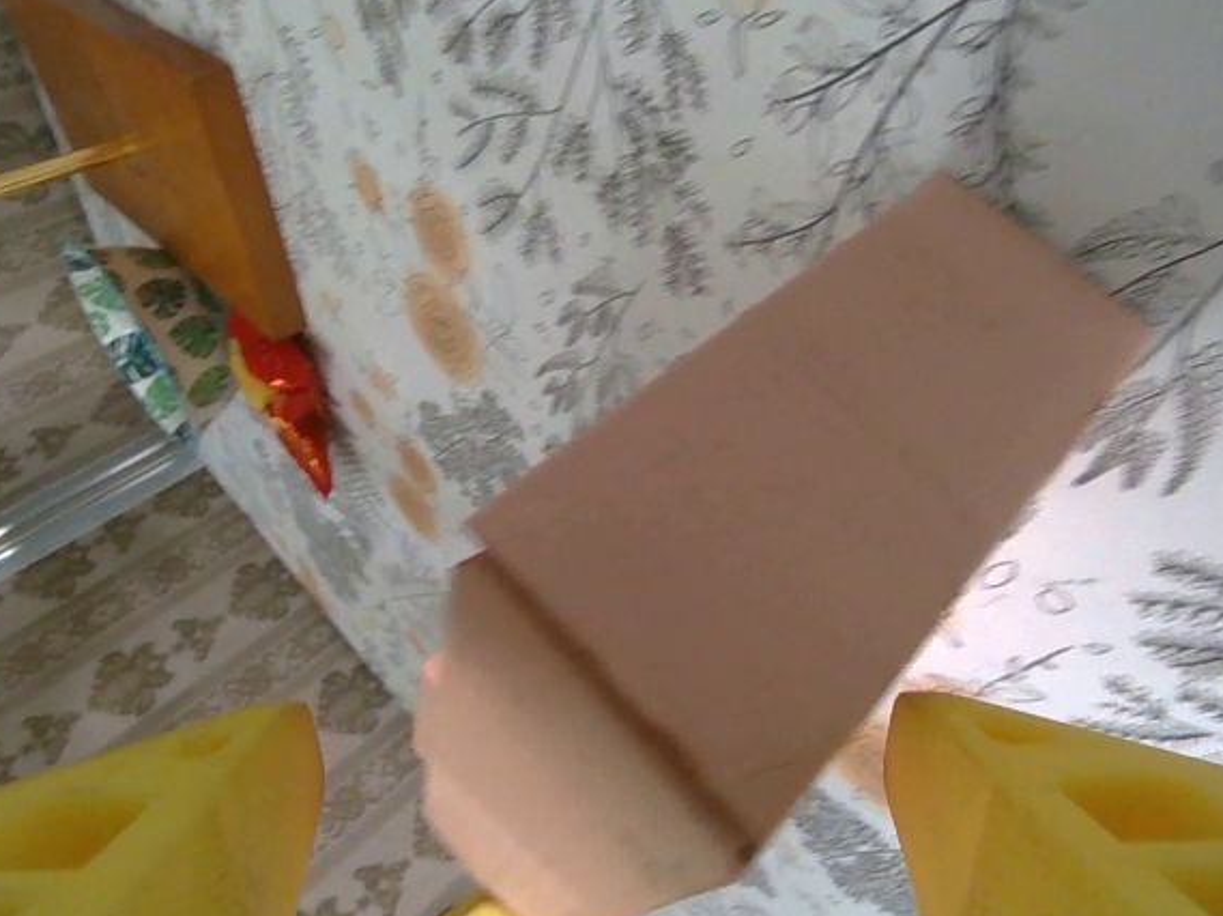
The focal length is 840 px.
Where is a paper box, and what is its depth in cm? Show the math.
Position in the image: (701, 592)
Opposite edges: (592, 431), (898, 674)
Size in pixels = sqrt((898 - 592)^2 + (674 - 431)^2) = 391 px
Actual size: about 4.2 cm
Distance = focal length * actual size / size in pixels = 840 * 4.2 / 391 = 9.0 cm
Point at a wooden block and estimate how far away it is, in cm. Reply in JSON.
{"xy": [119, 76], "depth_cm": 34.7}
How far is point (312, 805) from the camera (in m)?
0.092
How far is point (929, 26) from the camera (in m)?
0.126
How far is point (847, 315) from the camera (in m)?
0.113
